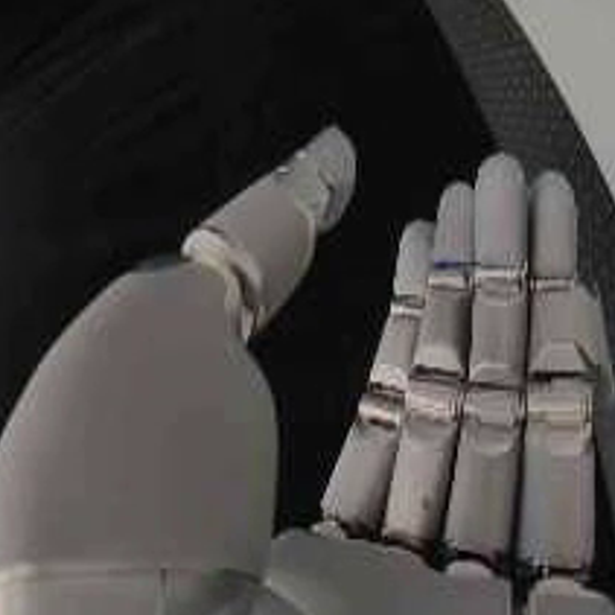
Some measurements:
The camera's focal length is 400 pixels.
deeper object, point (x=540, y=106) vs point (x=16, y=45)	Point (x=16, y=45).
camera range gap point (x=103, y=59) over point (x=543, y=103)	1041 mm.
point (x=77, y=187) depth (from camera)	1239 mm.
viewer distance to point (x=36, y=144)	1267 mm.
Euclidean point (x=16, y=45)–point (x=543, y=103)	1760 mm.
